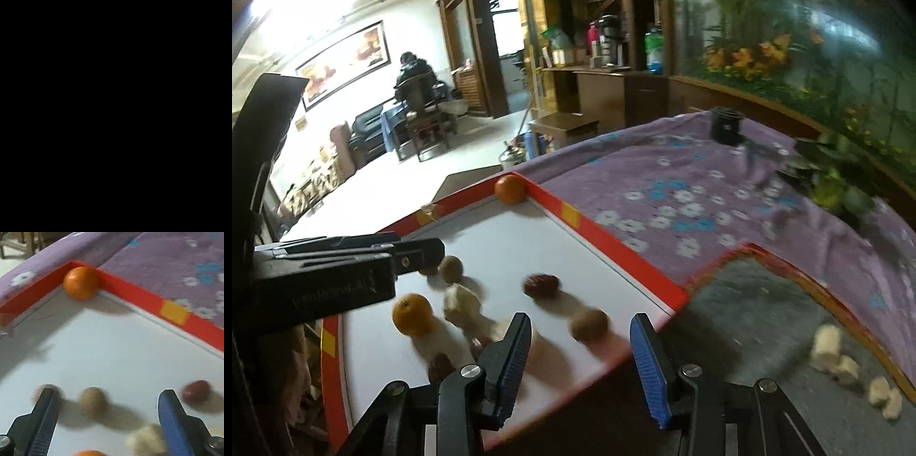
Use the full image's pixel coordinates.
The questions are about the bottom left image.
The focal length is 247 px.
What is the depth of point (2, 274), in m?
1.373
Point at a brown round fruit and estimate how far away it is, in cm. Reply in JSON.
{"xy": [95, 401], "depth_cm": 16.4}
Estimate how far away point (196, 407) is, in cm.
18.7
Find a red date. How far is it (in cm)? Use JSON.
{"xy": [196, 391], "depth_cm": 17.9}
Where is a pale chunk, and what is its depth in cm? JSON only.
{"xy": [144, 441], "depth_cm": 13.8}
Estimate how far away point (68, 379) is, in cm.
19.3
